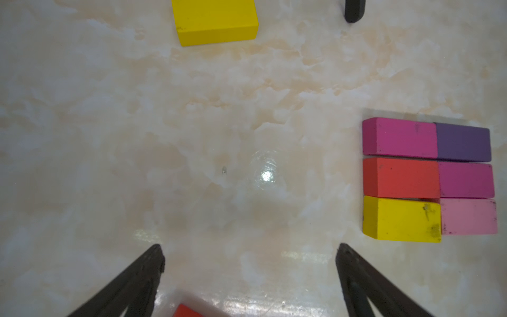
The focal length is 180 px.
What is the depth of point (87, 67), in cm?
12.5
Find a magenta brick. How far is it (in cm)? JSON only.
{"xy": [391, 136], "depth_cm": 14.4}
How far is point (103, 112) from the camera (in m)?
0.124
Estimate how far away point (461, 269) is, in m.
0.162
